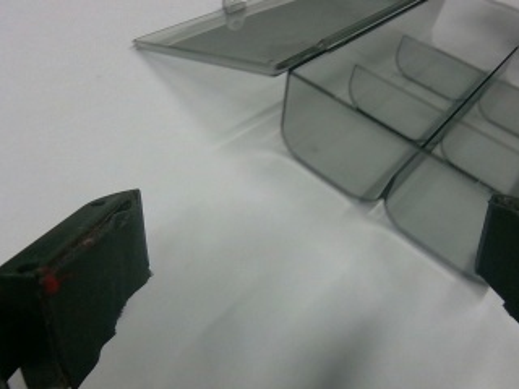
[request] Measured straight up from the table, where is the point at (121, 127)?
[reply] 0 centimeters
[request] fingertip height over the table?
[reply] 4 centimeters
